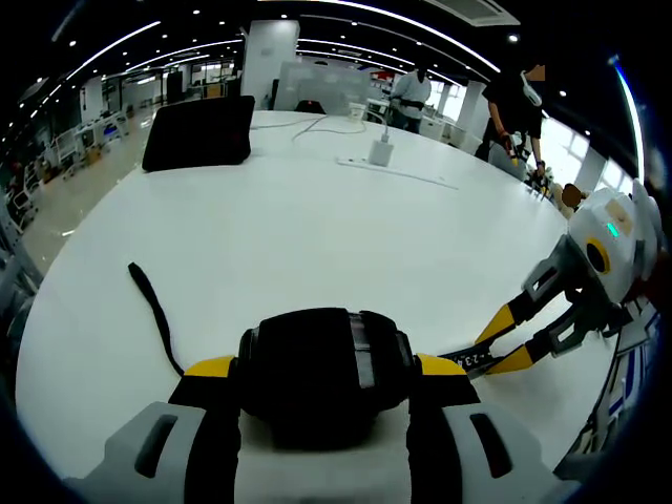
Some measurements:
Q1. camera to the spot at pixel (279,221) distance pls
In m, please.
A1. It's roughly 0.259 m from the lens.

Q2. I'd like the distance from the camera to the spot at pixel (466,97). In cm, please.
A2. Depth: 388.0 cm.

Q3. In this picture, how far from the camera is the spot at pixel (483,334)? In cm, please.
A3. About 16.1 cm from the camera.

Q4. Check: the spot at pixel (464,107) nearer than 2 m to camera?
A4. no

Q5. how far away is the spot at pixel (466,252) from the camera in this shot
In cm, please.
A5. Estimated at 28.1 cm.

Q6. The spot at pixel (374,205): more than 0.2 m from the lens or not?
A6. yes

